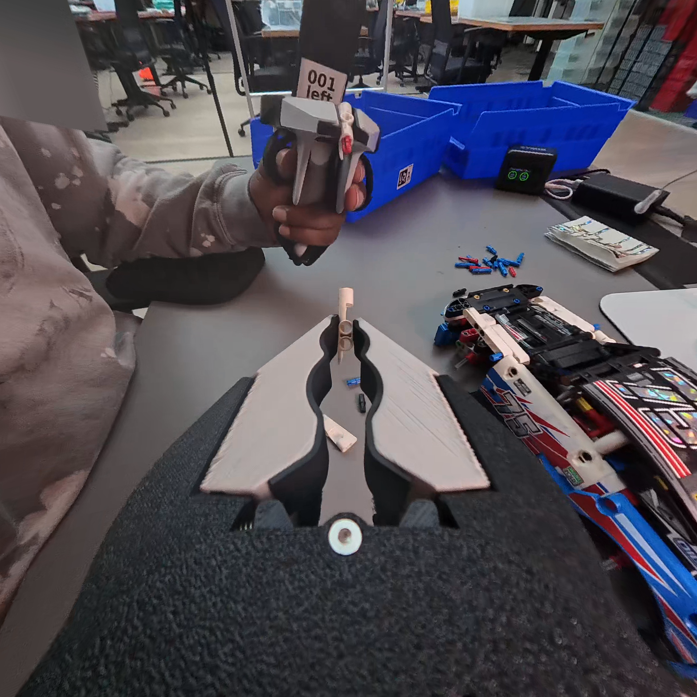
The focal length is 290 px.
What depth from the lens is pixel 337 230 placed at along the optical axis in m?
0.27

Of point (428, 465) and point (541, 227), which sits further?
point (541, 227)

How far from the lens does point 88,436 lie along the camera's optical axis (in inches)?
8.35

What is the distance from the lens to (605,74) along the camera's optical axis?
12.635 feet

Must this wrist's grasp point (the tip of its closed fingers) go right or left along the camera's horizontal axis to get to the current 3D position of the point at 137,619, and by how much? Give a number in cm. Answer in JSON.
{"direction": "left", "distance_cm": 3.0}

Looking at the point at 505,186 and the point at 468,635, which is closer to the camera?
the point at 468,635

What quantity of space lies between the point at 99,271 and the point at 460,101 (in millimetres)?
727

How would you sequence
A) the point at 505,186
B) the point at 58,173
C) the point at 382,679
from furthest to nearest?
the point at 505,186, the point at 58,173, the point at 382,679

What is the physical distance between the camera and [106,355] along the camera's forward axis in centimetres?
24.0

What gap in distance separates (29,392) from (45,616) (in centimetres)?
12.8

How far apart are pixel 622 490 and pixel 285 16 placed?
3.21 m

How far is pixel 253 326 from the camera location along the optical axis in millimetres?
306

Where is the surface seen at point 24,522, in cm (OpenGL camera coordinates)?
(-19.8, -10.7, -17.9)

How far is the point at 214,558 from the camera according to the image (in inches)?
1.91

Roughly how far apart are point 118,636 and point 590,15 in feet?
21.92

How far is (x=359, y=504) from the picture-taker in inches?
7.72

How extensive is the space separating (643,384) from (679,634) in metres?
0.12

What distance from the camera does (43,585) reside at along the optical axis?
0.17 metres

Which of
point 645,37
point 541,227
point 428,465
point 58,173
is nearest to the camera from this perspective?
point 428,465

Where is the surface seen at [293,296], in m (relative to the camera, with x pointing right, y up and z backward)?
(-0.064, 0.060, -0.336)

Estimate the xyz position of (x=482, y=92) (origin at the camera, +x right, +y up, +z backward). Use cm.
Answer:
(27.7, 52.9, -60.4)

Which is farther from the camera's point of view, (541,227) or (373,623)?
(541,227)

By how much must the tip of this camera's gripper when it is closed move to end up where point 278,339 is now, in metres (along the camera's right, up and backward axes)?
(-0.071, -0.005, -0.141)

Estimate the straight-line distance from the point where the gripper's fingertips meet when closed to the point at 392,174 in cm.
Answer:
39.4

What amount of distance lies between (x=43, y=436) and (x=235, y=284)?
0.21 meters

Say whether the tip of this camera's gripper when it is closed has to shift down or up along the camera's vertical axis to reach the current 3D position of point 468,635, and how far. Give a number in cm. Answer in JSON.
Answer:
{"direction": "down", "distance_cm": 5.5}

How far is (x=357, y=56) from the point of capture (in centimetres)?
306.9
